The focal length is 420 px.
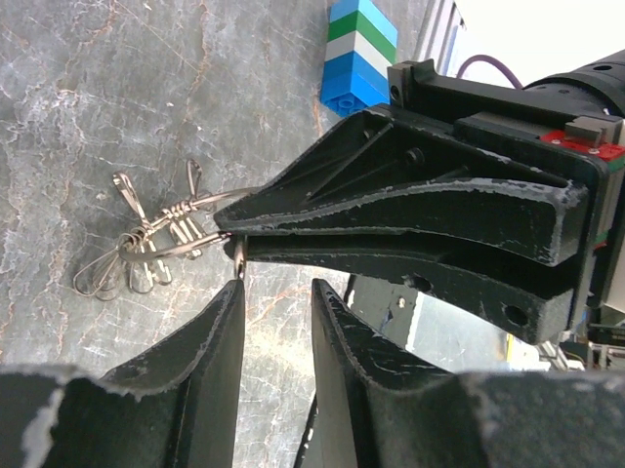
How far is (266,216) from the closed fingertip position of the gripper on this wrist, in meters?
0.028

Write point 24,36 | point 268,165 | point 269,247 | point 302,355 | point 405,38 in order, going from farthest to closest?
point 405,38 → point 302,355 → point 268,165 → point 24,36 → point 269,247

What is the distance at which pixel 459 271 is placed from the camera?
13.9 centimetres

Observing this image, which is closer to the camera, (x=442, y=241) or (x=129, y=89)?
(x=442, y=241)

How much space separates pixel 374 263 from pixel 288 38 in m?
0.252

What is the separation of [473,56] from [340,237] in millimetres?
547

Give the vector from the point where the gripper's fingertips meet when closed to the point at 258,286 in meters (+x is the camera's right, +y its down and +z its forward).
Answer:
(-0.027, 0.019, 0.154)

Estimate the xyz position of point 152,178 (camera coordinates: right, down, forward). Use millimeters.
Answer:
(-94, -32, 242)

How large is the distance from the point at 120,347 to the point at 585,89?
24.2 centimetres

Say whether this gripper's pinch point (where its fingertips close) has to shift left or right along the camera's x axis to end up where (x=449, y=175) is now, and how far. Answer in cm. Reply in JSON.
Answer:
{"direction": "right", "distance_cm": 5.7}

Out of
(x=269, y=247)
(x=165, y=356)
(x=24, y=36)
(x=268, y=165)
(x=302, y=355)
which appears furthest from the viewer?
(x=302, y=355)

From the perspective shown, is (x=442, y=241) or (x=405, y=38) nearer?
(x=442, y=241)

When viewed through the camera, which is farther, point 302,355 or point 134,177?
point 302,355

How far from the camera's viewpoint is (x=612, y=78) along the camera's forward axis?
0.161 m

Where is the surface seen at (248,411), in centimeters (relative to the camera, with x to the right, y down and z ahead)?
(-4.5, 12.4, 29.1)

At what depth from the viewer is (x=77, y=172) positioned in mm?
209

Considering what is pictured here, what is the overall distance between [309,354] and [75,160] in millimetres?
224

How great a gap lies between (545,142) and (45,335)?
0.720 feet

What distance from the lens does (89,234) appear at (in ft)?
0.697

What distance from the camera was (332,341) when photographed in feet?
0.300

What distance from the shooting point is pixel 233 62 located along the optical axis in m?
0.293

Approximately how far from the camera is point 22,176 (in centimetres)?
19.0

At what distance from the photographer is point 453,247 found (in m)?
0.142

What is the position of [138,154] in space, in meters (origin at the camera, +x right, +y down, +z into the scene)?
(-0.100, -0.046, 0.235)

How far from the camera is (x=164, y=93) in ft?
0.820

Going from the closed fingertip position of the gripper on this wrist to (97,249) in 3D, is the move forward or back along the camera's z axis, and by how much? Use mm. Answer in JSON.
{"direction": "forward", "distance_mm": 67}

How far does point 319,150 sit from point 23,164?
0.141m
